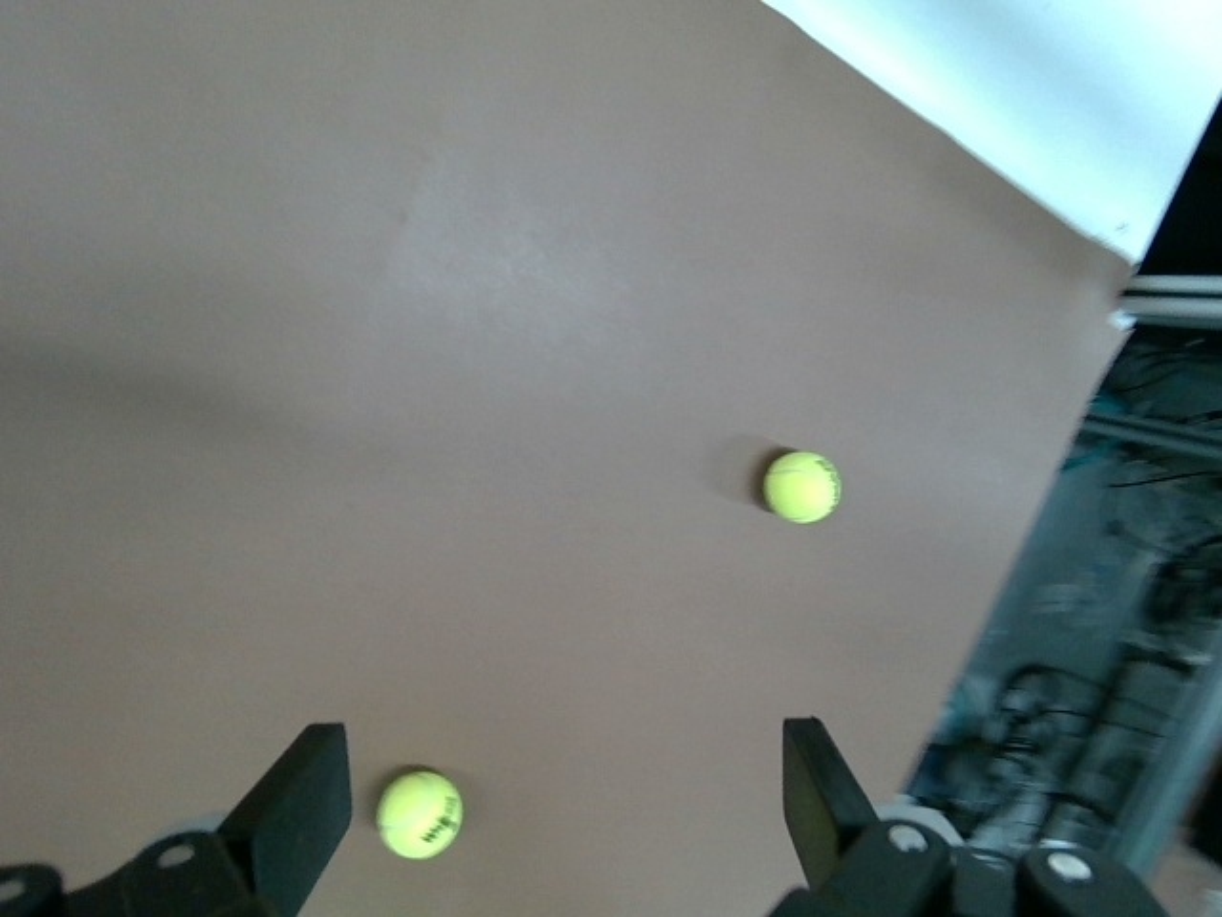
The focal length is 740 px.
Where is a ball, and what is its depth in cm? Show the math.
Pixel: (422, 803)
Edge pixels: (378, 828), (461, 801)
Size in the image = √((461 − 378)² + (828 − 801)²) = 87 px
Physical size ≈ 7.2 cm
Depth = focal length × physical size ÷ size in the image = 740 × 7.2 ÷ 87 = 61.2 cm
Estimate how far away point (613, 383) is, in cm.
64.3
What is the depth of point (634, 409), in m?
0.656
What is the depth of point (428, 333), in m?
0.578
